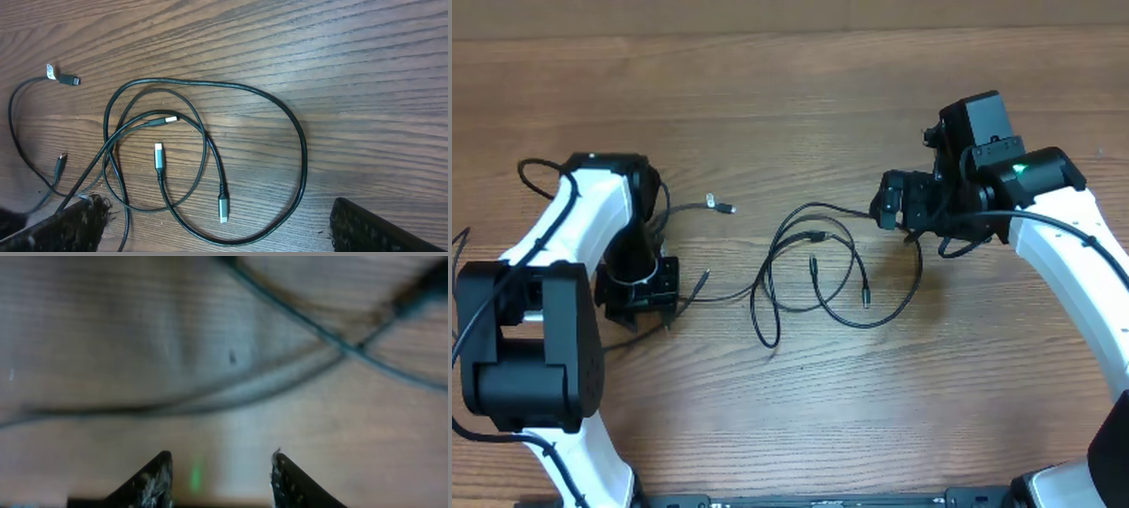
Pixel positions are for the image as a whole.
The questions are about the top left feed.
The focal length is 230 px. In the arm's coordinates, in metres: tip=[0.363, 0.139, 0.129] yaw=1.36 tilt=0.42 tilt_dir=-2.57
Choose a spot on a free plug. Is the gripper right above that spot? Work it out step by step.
Free plug: pixel (158, 155)
Going straight down, the gripper lands at: (264, 143)
Gap right in the picture ≈ -0.119 m
Gap up in the picture ≈ -0.023 m
Picture right, in the arm's axes = (cos(yaw), sin(yaw)) = (cos(1.36), sin(1.36)) = (0.209, 0.978)
Picture up, in the arm's axes = (-sin(yaw), cos(yaw)) = (-0.978, 0.209)
Move = gap right · picture right + gap up · picture up = -0.119 · (0.209, 0.978) + (-0.023) · (-0.978, 0.209) = (-0.002, -0.121) m
New position = tip + move = (0.363, 0.139) + (-0.002, -0.121) = (0.361, 0.018) m
Distance to move = √((-0.002)² + (-0.121)²) = 0.121 m
Lined up (within 0.02 m)? 0.121 ≥ 0.02, so no
